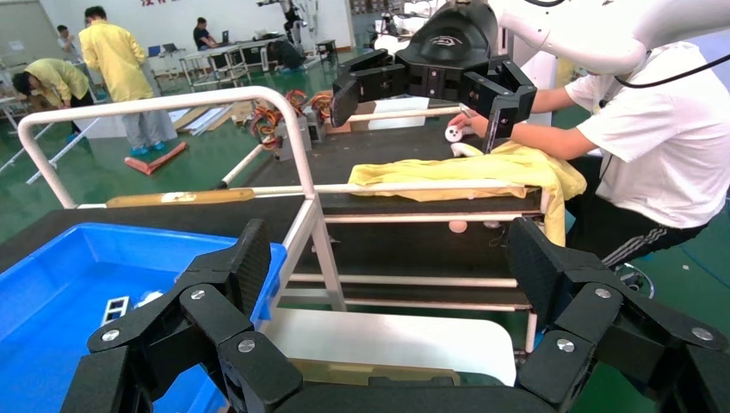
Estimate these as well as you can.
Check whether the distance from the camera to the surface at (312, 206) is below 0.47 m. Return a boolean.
false
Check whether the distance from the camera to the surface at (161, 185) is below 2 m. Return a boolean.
false
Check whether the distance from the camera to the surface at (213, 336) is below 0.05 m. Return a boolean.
false
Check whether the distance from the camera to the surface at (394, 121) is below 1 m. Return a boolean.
false
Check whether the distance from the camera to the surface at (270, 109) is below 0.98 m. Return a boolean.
false
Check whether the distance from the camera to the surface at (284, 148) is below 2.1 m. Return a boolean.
true
